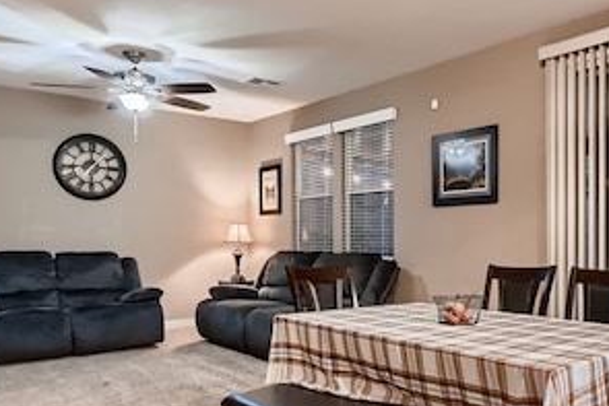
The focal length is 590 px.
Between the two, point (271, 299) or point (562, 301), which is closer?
point (562, 301)

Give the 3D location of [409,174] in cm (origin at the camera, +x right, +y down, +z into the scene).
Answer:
(97, -25, 523)

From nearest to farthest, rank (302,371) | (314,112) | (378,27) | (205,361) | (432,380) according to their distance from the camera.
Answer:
(432,380) < (302,371) < (378,27) < (205,361) < (314,112)

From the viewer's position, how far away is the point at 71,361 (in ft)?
17.6

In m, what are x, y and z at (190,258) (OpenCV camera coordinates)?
(-1.29, 0.68, 7.35)

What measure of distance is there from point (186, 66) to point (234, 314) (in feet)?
7.25

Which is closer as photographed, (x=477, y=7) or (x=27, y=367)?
(x=477, y=7)

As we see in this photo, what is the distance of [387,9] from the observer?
385 centimetres

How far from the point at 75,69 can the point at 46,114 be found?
1.30m

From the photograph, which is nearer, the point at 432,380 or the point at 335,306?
the point at 432,380

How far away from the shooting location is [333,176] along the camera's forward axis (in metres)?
6.30

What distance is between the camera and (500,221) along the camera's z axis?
4.31 meters

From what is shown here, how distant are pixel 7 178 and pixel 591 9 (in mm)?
5567

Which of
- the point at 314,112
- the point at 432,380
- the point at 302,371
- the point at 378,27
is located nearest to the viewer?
the point at 432,380

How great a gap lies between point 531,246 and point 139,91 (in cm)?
318

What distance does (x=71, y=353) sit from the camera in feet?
18.2

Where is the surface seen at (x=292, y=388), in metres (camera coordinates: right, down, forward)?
(-0.04, 0.77, 2.46)

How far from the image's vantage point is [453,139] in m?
4.74

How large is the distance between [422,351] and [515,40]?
3.10 meters

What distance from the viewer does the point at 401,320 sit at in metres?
2.50

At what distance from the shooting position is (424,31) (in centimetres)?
423

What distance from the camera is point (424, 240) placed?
5.04 meters

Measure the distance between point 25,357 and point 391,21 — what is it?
407 centimetres
